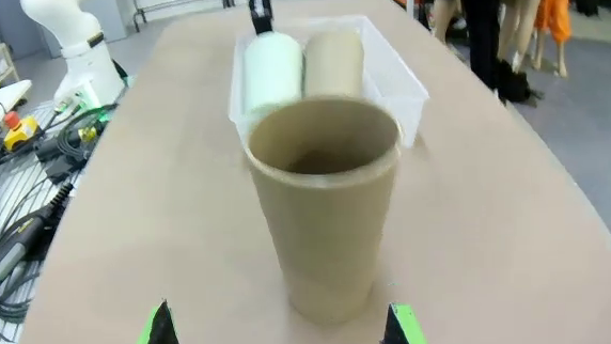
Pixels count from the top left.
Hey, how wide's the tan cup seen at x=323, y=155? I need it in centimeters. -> 7.2 centimeters
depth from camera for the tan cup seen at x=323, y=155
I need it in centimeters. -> 25.1 centimeters
